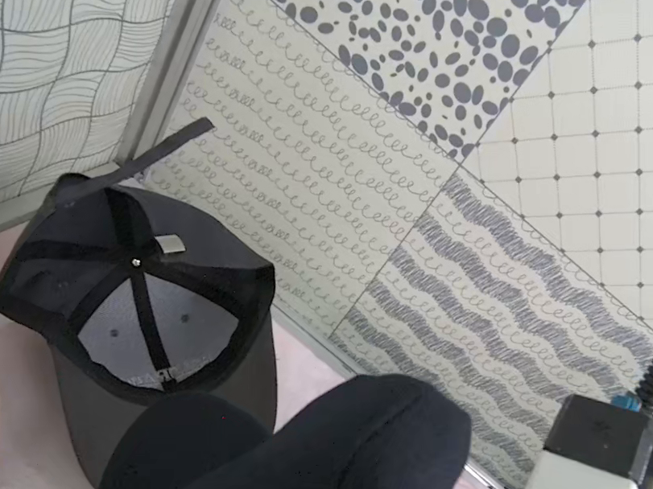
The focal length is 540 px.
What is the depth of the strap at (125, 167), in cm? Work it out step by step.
True size ~ 12.8 cm
Edge pixels: (56, 203), (212, 124)
Size in the image = sqrt((212 - 56)**2 + (203 - 124)**2) = 175 px
Depth = focal length * true size / size in the image = 540 * 12.8 / 175 = 39.5 cm
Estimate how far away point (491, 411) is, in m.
0.736
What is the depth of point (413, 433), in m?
0.106
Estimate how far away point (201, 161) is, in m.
0.708
